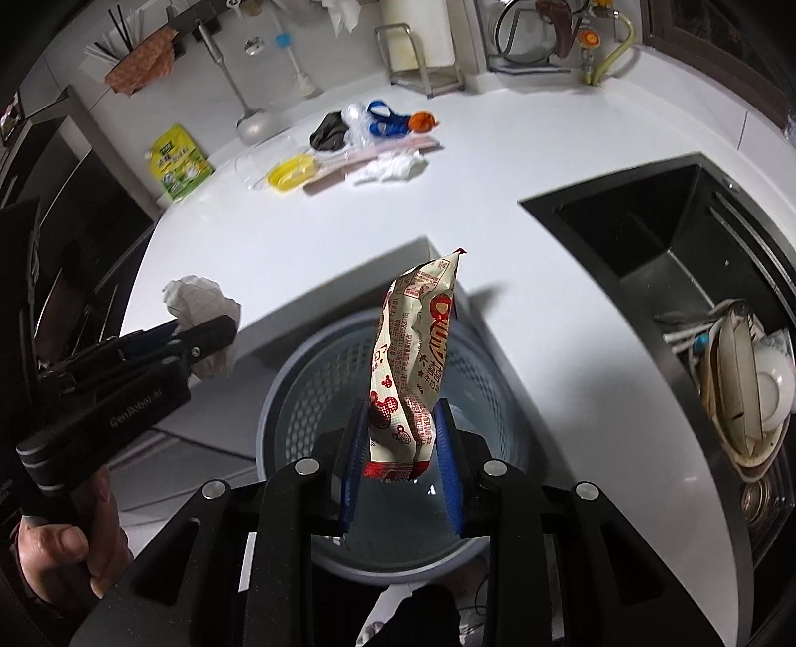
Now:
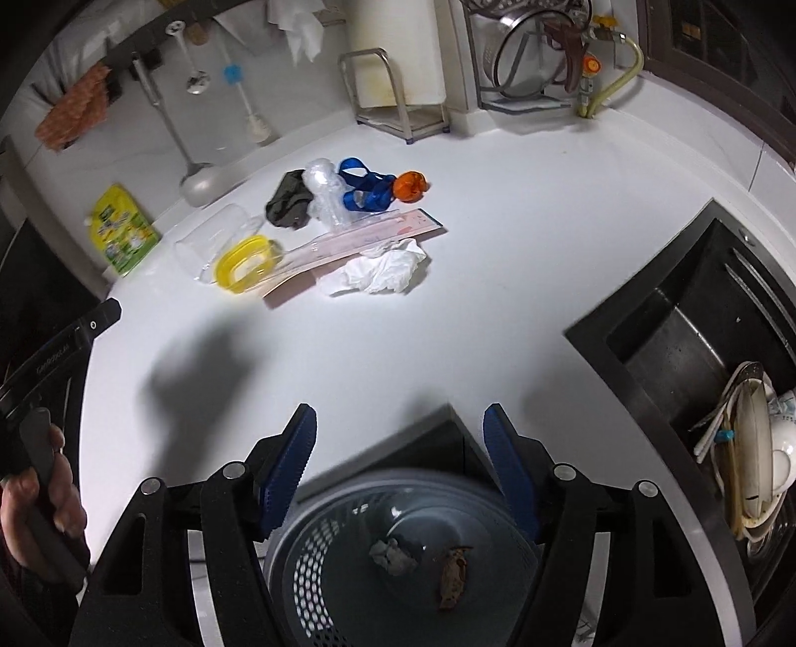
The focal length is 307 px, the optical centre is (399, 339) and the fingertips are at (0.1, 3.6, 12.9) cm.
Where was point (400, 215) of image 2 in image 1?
[412, 139]
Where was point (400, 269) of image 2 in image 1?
[403, 163]
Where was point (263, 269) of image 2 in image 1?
[306, 174]
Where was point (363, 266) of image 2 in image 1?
[379, 165]
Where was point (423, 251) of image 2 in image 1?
[423, 157]
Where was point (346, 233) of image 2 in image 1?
[369, 148]
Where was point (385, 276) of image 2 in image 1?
[393, 169]
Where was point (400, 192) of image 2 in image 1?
[413, 125]
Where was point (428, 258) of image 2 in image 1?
[425, 161]
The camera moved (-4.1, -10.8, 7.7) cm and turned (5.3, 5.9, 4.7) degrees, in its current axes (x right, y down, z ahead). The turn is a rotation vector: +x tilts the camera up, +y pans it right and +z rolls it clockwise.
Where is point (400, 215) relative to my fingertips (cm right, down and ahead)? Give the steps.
In image 1: (412, 139)
Lens distortion: too large to triangulate
Depth by eye ≈ 29.1 cm
Right of the camera ≈ 0.1 cm
Down from the camera ≈ -12.6 cm
From the fingertips = (right, down, depth) - fingertips = (0.1, -12.6, 29.1) - (0.1, 3.6, 12.9) = (0.0, -16.2, 16.2) cm
Would the fingertips close on that exact spot? no
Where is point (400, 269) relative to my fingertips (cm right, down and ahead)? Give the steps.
In image 1: (403, 163)
Lens distortion: too large to triangulate
Depth by eye ≈ 23.4 cm
Right of the camera ≈ 0.1 cm
Down from the camera ≈ -5.5 cm
From the fingertips = (right, down, depth) - fingertips = (0.1, -5.5, 23.4) - (0.1, 3.6, 12.9) = (0.0, -9.1, 10.5) cm
Would the fingertips close on that exact spot? no
